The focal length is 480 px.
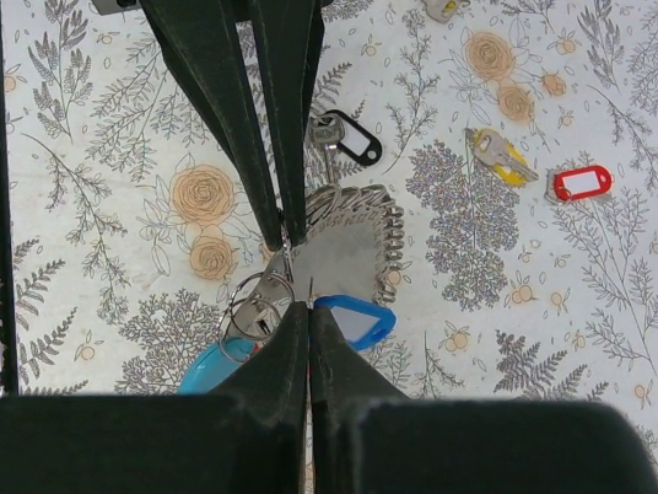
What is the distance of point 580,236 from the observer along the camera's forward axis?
0.354 m

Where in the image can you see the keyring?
(253, 312)

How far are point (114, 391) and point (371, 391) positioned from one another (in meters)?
0.239

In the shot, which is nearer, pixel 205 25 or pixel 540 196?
pixel 205 25

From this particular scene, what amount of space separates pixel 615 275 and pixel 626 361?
2.42 inches

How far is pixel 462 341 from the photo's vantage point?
0.321 metres

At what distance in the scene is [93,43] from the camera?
12.06 inches

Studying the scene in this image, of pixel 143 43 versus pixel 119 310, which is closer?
pixel 119 310

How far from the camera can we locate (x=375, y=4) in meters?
0.354

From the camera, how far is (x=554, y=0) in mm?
389

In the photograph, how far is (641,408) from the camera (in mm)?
339

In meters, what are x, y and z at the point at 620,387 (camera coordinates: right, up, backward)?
(0.204, -0.099, -0.338)

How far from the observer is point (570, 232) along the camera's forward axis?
353 millimetres

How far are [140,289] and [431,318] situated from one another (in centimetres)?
18.5

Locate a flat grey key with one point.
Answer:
(339, 251)

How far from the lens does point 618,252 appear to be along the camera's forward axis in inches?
14.10

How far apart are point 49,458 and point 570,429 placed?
0.115ft

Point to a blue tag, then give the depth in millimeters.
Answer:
[355,321], 164 millimeters

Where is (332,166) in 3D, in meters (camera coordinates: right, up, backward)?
(0.002, 0.054, -0.324)

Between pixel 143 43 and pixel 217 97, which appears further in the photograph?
pixel 143 43
